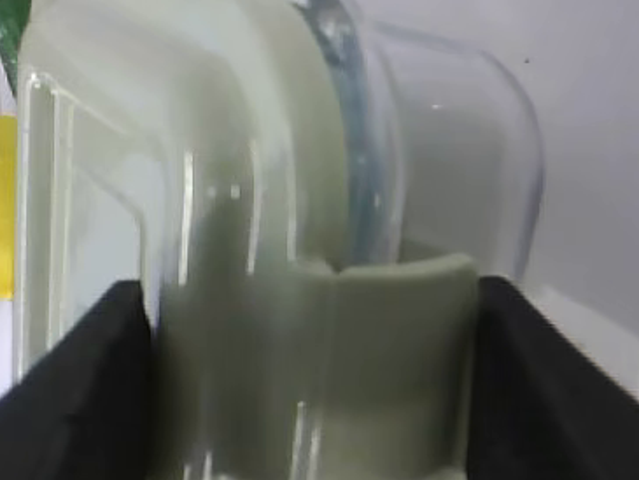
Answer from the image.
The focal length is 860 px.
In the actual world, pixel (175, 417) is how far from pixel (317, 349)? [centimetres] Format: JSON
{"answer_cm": 2.4}
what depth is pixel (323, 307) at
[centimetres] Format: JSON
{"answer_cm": 9.2}
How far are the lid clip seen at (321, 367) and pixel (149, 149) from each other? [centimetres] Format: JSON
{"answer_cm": 3.6}
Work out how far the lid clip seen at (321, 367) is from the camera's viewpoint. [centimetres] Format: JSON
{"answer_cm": 9.4}
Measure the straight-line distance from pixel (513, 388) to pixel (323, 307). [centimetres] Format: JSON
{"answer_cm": 2.5}
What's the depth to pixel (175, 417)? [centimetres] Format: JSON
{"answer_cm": 10.7}
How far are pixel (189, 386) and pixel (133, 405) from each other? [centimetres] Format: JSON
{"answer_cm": 1.1}
